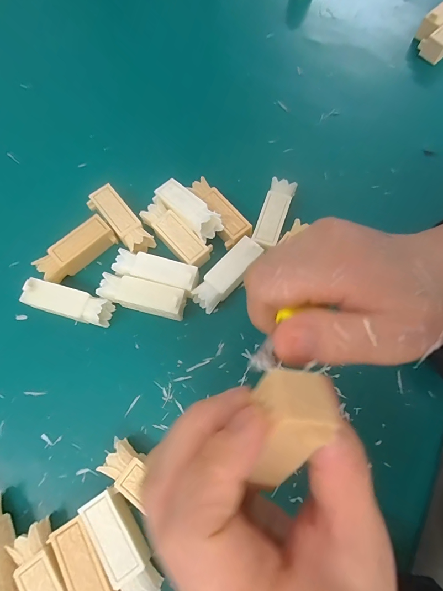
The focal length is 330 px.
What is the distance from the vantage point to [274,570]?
0.088 metres

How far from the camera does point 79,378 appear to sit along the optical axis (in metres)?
0.233

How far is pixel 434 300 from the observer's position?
0.132m

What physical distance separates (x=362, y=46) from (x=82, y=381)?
1.354 ft

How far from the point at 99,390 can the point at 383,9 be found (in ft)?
1.547

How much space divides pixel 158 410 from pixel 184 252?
0.376 ft

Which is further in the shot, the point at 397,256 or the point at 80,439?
the point at 80,439

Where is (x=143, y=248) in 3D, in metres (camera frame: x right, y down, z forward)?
(-0.063, -0.038, 0.264)

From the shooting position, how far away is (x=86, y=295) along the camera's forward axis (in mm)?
232

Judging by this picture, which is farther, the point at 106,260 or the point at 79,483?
the point at 106,260

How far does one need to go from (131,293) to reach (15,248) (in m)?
0.116

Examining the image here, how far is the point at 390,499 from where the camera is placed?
203 mm

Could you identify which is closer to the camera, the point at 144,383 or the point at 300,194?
the point at 144,383

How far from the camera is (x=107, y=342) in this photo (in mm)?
241

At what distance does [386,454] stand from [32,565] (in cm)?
22.2

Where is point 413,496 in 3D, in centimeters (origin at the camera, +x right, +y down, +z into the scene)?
(12.2, 12.7, 20.6)

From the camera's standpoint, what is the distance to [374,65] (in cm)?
33.4

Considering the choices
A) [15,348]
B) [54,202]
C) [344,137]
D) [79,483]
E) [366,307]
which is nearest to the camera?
[366,307]

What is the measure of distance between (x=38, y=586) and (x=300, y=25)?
1.661 ft

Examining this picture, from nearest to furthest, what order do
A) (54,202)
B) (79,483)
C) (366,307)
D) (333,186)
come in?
(366,307)
(79,483)
(54,202)
(333,186)

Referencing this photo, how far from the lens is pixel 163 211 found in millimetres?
255

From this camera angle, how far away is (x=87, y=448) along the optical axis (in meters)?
0.218

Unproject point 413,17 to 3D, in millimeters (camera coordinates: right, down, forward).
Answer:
(205, -298, 348)
